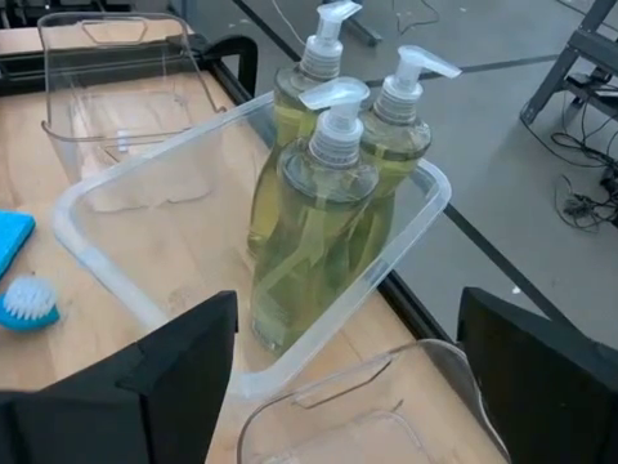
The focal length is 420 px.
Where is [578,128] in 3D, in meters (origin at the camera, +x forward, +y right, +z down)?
(2.512, 1.638, -0.630)

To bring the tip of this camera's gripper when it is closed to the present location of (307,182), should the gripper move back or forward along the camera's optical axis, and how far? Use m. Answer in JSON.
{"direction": "forward", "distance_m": 0.123}

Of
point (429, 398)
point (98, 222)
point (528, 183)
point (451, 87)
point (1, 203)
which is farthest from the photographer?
point (451, 87)

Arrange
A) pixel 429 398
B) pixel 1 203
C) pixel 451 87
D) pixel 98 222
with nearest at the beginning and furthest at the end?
pixel 98 222 → pixel 429 398 → pixel 1 203 → pixel 451 87

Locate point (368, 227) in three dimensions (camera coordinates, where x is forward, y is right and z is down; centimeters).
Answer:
(29.5, 4.2, -0.3)

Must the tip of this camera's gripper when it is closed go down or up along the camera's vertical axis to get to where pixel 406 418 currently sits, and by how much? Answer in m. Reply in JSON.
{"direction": "down", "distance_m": 0.140}

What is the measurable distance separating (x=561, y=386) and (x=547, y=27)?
4.629 m

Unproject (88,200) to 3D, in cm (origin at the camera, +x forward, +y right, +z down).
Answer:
(26.9, -14.5, -2.1)

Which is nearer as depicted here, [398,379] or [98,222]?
[98,222]

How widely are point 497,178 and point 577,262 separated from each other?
545 millimetres

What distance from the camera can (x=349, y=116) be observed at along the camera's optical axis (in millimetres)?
221

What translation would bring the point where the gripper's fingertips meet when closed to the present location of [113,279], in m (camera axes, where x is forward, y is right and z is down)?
(0.121, -0.119, 0.007)

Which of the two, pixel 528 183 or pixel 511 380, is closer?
pixel 511 380

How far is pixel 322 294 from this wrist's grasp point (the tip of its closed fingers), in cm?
20.0

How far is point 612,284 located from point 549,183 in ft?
2.041

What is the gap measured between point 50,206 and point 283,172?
33.0 centimetres

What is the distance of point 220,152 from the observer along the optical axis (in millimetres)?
355

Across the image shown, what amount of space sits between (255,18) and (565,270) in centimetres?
243.8

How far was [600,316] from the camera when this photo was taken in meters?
1.568

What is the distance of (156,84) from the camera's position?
0.612 metres

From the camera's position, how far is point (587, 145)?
2368mm

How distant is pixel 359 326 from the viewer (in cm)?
40.3

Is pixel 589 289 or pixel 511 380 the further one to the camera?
pixel 589 289

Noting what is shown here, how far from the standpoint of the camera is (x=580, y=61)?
247.3cm

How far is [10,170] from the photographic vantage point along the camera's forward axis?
0.460 m

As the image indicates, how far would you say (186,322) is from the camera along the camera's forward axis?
0.083 metres

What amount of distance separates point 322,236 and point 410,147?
0.086 metres
